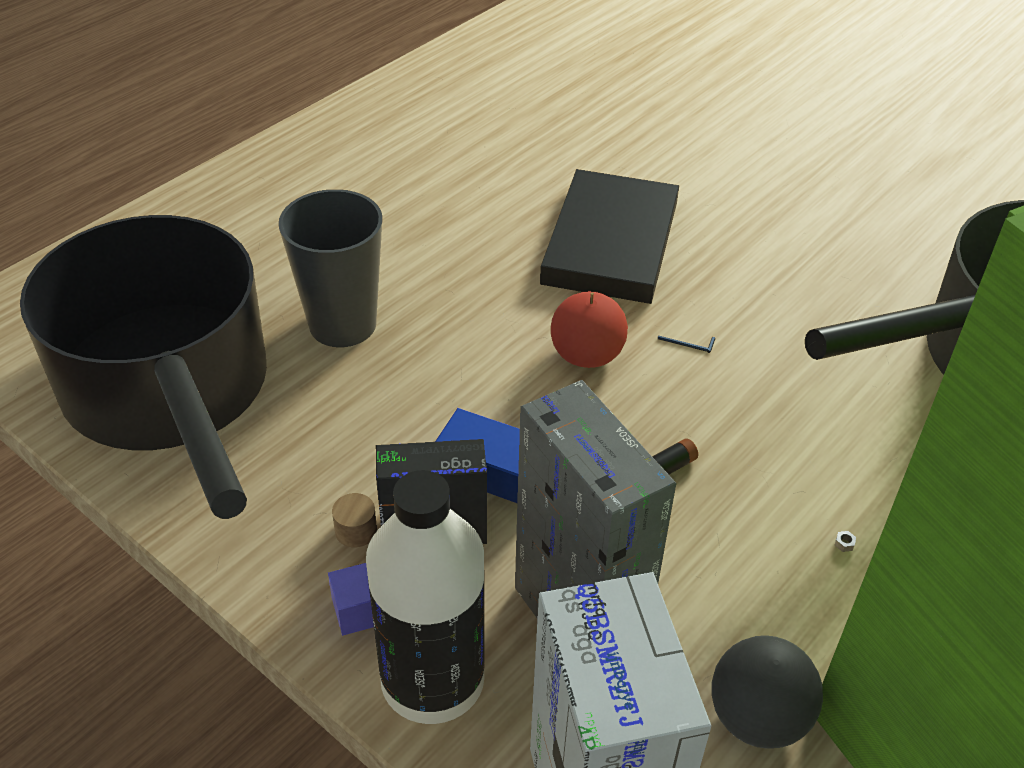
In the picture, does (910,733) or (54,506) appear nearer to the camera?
(910,733)

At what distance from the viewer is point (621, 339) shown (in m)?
0.930

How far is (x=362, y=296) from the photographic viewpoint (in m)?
0.933

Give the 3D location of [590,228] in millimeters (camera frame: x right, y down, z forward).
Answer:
(70, -140, 1051)

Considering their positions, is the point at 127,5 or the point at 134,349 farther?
the point at 127,5

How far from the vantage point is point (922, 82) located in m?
1.278

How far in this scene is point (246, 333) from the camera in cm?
88.0

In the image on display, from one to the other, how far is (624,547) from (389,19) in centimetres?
250.3

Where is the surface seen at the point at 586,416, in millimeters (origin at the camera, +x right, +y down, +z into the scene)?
(43, 19, 669)

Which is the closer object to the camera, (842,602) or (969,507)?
(969,507)

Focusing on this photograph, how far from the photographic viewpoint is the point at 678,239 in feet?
3.535

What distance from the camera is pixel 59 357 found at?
2.714 feet

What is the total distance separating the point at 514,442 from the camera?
0.854 meters

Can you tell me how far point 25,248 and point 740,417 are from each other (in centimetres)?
177.2

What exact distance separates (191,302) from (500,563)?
0.372 metres

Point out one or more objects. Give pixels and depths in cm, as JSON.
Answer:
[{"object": "bottle", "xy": [427, 603], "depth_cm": 63.8}, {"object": "cube", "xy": [351, 598], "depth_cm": 75.9}]

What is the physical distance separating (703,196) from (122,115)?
185.1 cm

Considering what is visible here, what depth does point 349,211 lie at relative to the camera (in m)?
0.946
